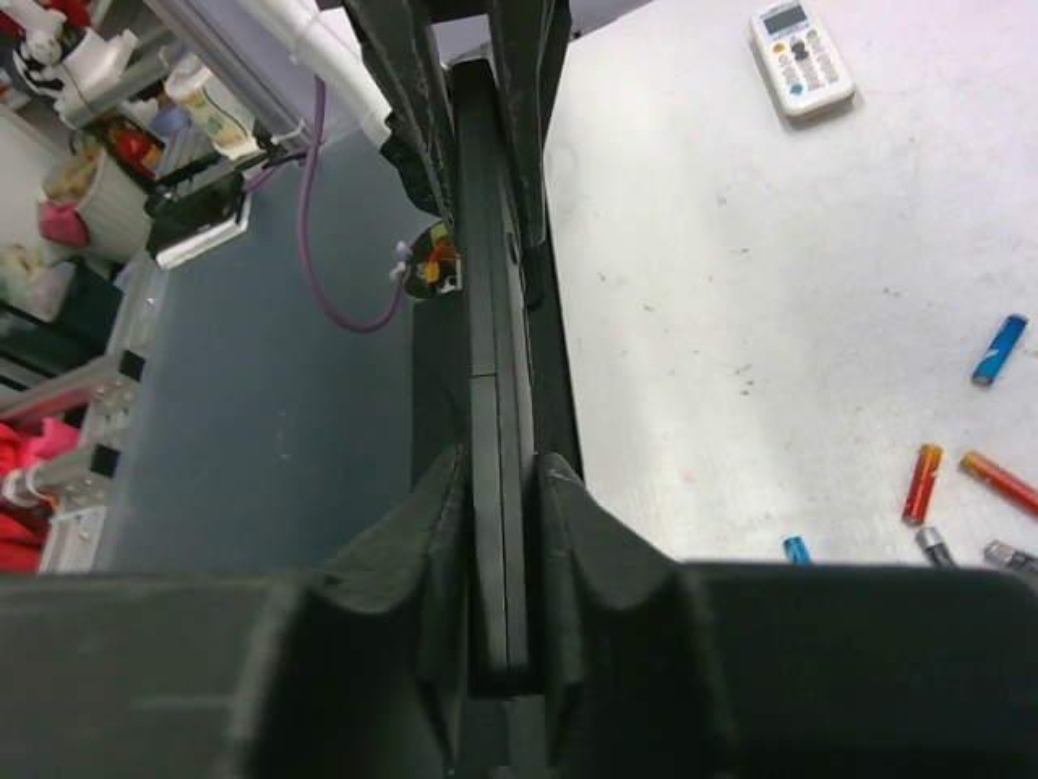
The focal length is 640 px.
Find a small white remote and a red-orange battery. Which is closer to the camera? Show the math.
Small white remote: pixel (808, 73), depth: about 47.9 cm
Red-orange battery: pixel (917, 502), depth: about 33.2 cm
Compare the depths: 33.2 < 47.9
Closer: red-orange battery
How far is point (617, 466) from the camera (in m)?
0.427
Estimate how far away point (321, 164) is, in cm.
77.9
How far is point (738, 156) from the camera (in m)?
0.501
